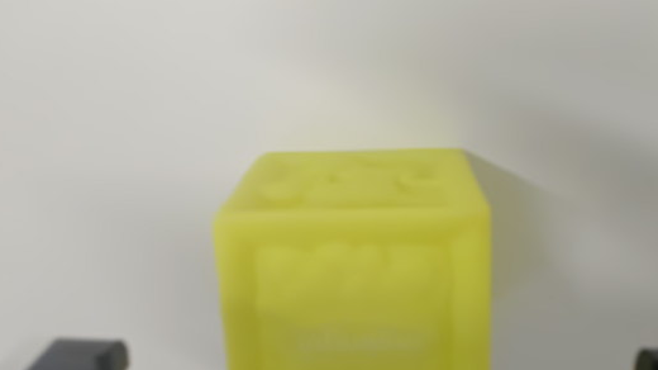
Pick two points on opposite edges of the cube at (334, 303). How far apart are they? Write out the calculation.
Actual size ≈ 5.4 cm
Endpoints: (221, 306), (489, 299)
Size in the image = √((489 - 221)² + (306 - 299)²) = 268 px
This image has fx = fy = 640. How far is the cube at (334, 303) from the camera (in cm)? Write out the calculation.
Depth = focal length × actual size / size in the image = 640 × 5.4 / 268 = 12.9 cm
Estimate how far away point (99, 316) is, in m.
0.18
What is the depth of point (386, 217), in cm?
12.7
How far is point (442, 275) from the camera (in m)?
0.13
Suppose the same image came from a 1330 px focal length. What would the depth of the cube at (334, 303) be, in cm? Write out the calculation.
Depth = focal length × actual size / size in the image = 1330 × 5.4 / 268 = 26.8 cm
